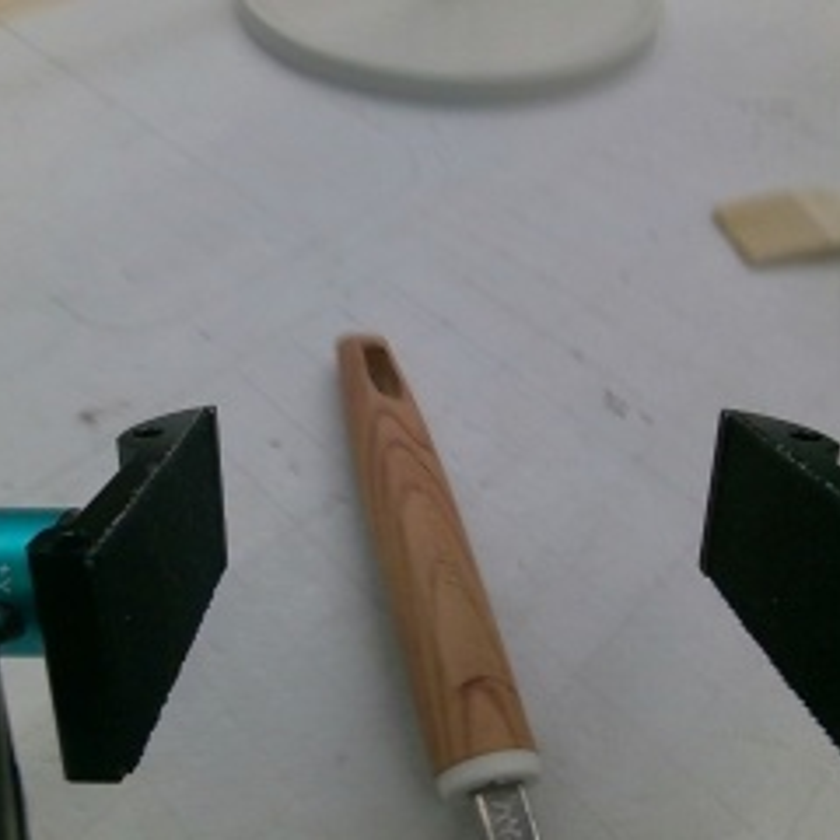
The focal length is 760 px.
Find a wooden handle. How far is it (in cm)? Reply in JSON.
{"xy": [470, 712], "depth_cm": 14.0}
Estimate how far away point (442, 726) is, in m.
0.140
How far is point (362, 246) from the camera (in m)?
0.256
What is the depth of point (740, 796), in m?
0.151
